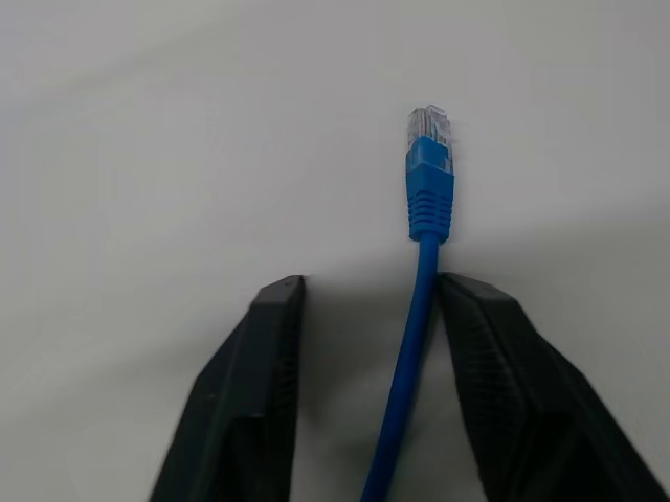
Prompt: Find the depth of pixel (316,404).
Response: 9.3 cm from the camera.

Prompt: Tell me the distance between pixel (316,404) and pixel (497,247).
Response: Roughly 5.7 cm in a straight line.

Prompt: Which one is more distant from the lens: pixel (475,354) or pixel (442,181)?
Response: That would be pixel (442,181).

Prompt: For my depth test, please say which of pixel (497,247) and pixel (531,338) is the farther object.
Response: It's pixel (497,247).

